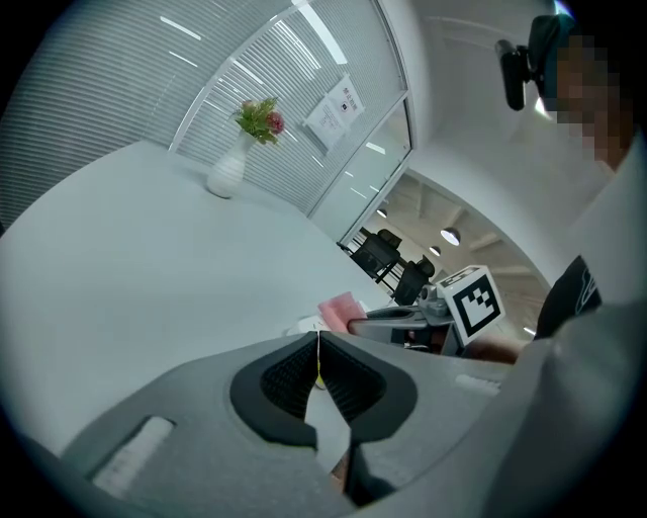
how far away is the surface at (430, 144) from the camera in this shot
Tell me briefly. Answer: The distance between the lens and the surface at (430, 144) is 70.7 inches.
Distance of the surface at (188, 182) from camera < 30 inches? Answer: Yes
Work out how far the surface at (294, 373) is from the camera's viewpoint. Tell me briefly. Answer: From the lens, the surface at (294, 373) is about 2.9 inches away.
